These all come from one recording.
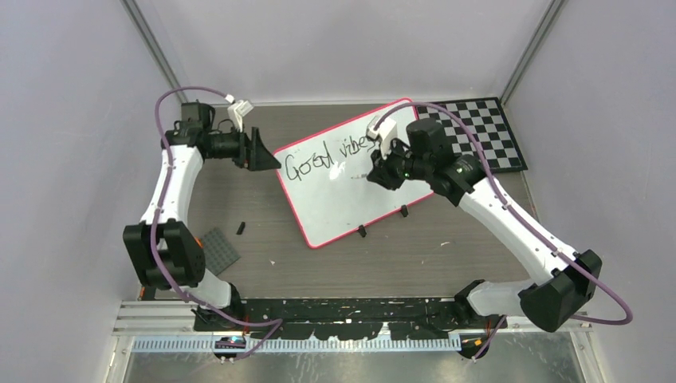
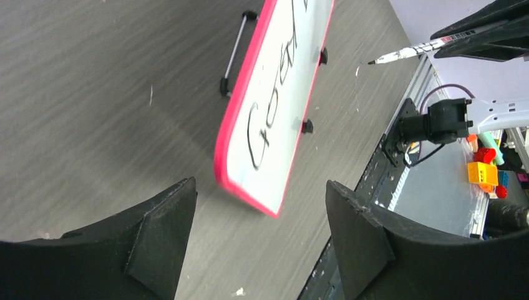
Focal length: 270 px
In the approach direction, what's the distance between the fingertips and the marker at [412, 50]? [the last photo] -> About 16.4 centimeters.
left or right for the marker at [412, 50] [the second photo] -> Right.
